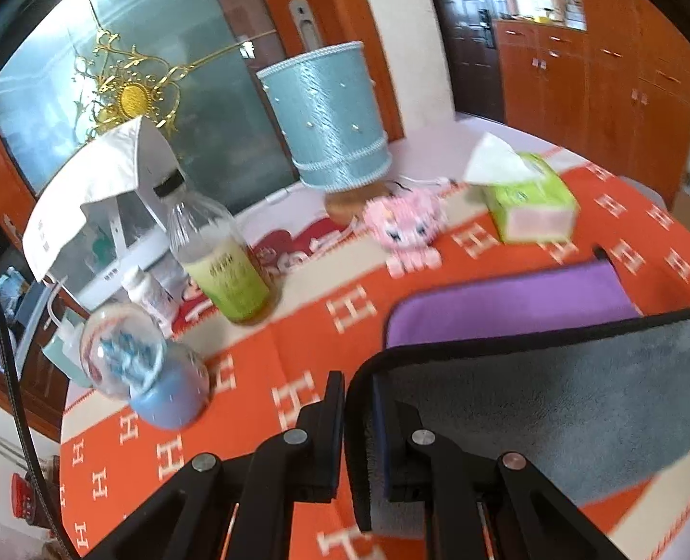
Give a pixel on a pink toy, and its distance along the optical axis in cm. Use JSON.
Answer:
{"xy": [407, 225], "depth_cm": 29.7}

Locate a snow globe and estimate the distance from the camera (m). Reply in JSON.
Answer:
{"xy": [147, 364], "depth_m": 0.235}

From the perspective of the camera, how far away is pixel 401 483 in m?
0.062

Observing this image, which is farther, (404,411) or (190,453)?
(190,453)

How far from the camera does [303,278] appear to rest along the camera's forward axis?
373mm

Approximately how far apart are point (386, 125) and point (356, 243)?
0.368 metres

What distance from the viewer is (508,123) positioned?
174.1cm

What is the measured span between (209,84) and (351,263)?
0.457 m

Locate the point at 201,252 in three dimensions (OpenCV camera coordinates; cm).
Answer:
(-13.7, -2.9, 25.9)

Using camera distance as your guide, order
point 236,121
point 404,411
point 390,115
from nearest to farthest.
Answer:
1. point 404,411
2. point 236,121
3. point 390,115

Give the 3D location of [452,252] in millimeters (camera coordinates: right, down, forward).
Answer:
(127, -34, 333)

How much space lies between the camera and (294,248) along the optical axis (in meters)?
0.427

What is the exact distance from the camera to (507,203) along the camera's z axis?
0.285m

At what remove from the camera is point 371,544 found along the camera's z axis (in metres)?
0.154

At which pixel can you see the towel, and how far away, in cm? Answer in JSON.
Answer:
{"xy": [546, 403], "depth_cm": 10.5}

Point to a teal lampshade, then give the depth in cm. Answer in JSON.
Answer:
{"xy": [325, 125], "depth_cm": 31.7}

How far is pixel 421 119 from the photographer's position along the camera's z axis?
2.015 feet

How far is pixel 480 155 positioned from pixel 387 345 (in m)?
0.274

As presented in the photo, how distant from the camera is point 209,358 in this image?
326 mm

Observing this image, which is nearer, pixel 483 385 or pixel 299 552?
pixel 483 385

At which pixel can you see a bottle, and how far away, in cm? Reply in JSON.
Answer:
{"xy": [219, 259], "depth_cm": 26.8}

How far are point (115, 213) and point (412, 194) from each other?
0.423m
